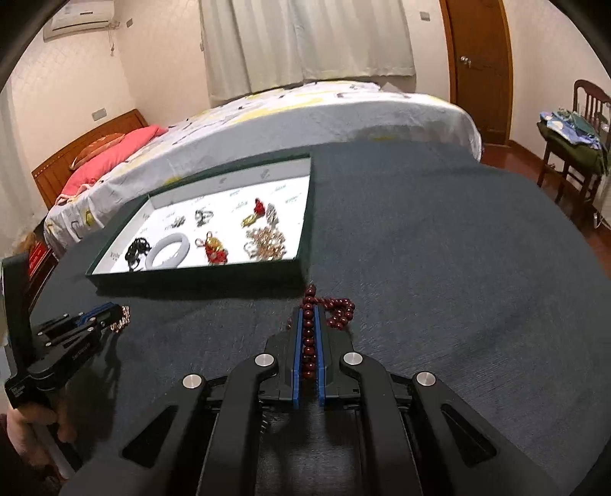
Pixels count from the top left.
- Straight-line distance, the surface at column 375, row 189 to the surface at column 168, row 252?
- Roughly 280 millimeters.
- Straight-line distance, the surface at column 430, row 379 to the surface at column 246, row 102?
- Roughly 1510 millimeters.
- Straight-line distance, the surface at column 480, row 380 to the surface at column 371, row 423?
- Roughly 119 millimeters.
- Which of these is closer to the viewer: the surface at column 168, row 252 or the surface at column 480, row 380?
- The surface at column 480, row 380.
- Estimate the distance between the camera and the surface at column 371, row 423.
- Roughly 46 millimeters.
